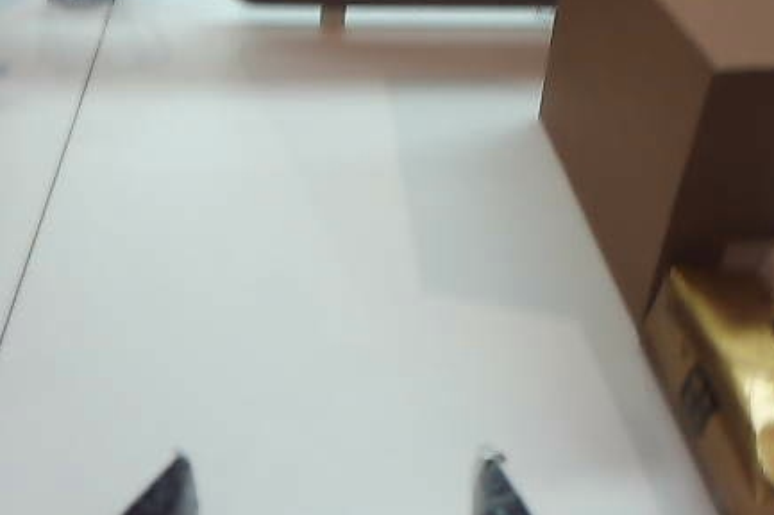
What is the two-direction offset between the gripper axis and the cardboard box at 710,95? right: 5.8 inches, down: 3.1 inches
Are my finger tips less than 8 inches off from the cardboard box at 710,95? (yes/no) no
